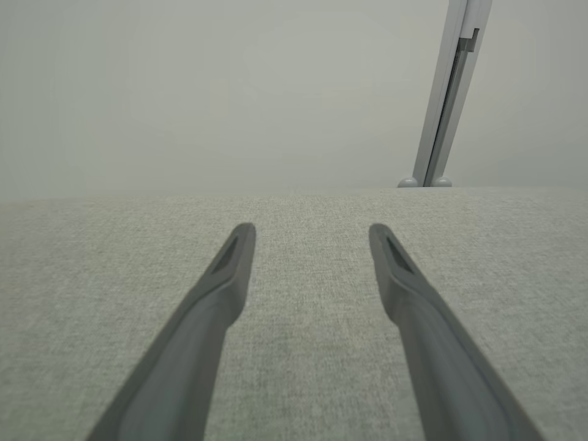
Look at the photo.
Q: Quick one: point (278, 215) or point (218, 111), which is farther out from the camera?
A: Point (218, 111) is the more distant one.
Q: What is the range offset of point (457, 21) behind point (419, 198)?
A: 17.4 centimeters more distance.
Q: please estimate depth for point (581, 161)
A: Maybe 54.9 centimeters.
